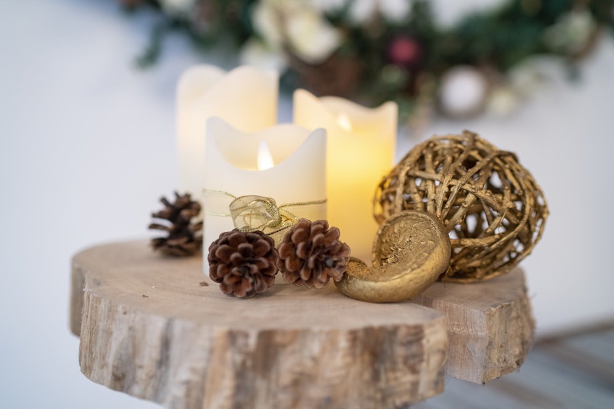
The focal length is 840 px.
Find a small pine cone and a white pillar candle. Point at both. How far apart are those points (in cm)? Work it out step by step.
Small pine cone: at (312, 254), depth ≈ 49.4 cm
White pillar candle: at (351, 160), depth ≈ 60.3 cm
Offset across the image ≈ 6.7 cm
Depth offset = 60.3 - 49.4 = 10.9 cm
Distance = √(offset across the image² + depth offset²) = √(6.7² + 10.9²) = 12.8 cm
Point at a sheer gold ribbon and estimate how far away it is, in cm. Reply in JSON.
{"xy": [258, 213], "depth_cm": 51.9}
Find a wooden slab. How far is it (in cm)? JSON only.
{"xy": [484, 325], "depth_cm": 50.9}
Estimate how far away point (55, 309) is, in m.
0.813
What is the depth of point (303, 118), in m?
0.625
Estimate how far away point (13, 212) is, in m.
0.782
